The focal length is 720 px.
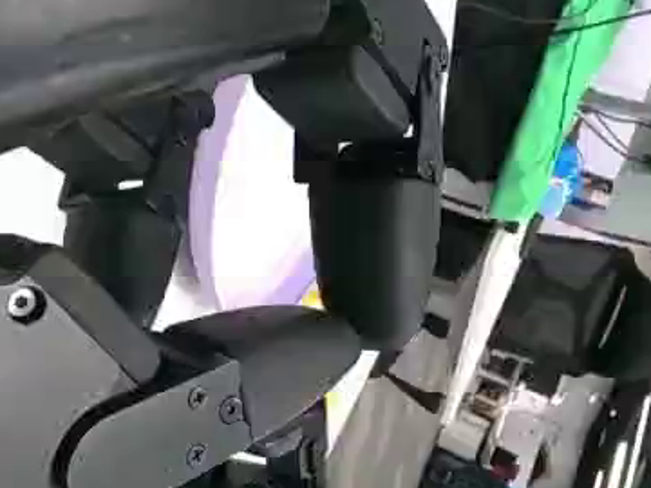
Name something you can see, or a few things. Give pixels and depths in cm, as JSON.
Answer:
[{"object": "lilac plate", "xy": [250, 201], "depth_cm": 39.9}]

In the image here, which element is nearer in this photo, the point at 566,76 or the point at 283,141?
the point at 283,141

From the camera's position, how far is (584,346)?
2.21m

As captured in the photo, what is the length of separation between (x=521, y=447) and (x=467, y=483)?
0.59 meters

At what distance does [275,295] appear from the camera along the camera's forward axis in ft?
1.47

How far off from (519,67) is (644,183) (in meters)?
0.69

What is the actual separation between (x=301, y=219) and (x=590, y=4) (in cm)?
61.8

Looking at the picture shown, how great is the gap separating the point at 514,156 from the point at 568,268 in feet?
4.13

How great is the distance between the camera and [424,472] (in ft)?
19.14

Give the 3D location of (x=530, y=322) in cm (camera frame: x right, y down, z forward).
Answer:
(65.7, 25.2, 227.8)

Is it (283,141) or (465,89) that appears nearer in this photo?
(283,141)

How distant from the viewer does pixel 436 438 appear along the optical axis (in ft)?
19.29

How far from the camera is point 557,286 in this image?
2202 millimetres

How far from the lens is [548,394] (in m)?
5.72

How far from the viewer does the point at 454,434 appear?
574.9cm

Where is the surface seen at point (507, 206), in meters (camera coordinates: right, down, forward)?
(0.282, -0.058, 1.102)

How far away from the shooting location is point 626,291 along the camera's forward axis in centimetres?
216.3
